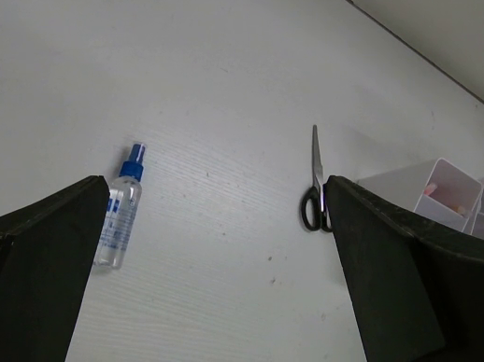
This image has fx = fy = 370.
Right now, the blue cap is 24.9 centimeters from the gripper tips.
The bottle lies to the gripper's left.
The along-axis distance from the fingertips to the bottle works out to 11.8 centimeters.
